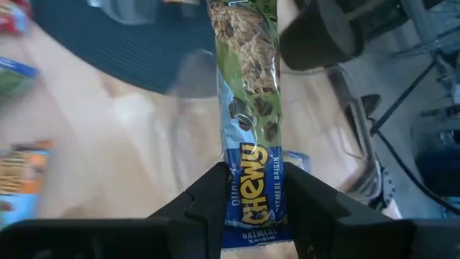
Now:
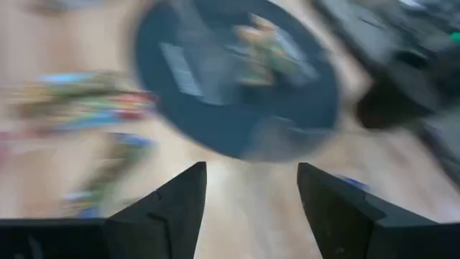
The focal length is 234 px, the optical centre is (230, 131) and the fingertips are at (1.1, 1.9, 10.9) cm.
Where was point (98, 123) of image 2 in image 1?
out of view
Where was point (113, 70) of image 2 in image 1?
out of view
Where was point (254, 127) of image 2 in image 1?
[179, 59]
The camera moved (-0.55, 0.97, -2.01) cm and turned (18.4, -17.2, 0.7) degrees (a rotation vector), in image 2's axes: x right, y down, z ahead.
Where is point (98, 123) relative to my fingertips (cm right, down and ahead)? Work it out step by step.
Match in image 1: out of view, so can't triangulate
Depth by eye ≈ 26.4 cm
Right of the camera ≈ -15.1 cm
Down from the camera ≈ -0.9 cm
From the fingertips = (right, down, depth) − fingertips = (-15.1, -0.9, 26.4) − (1.1, 1.9, 10.9) = (-16.2, -2.8, 15.5) cm
Between the fingers? no
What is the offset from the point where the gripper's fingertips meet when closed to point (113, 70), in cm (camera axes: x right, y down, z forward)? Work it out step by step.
Match in image 1: out of view, so can't triangulate
Depth by eye ≈ 29.5 cm
Right of the camera ≈ -14.9 cm
Down from the camera ≈ -7.7 cm
From the fingertips = (right, down, depth) − fingertips = (-14.9, -7.7, 29.5) − (1.1, 1.9, 10.9) = (-16.0, -9.6, 18.6) cm
Between the fingers? no
